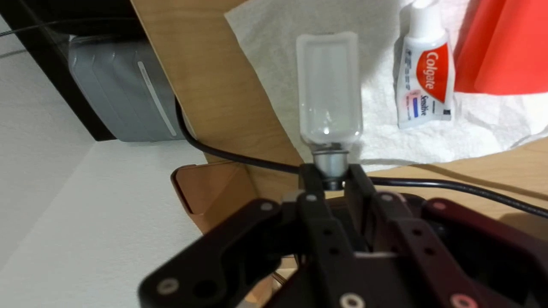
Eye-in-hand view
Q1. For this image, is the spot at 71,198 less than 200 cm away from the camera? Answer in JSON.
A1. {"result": true}

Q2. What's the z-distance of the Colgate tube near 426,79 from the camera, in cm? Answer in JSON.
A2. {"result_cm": 21}

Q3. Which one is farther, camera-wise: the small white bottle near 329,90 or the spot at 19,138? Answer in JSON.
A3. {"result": "spot at 19,138"}

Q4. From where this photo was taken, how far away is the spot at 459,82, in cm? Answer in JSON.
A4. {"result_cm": 21}

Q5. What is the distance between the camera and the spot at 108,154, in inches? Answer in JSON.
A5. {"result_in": 45}

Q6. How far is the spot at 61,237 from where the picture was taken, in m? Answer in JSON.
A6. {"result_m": 0.90}

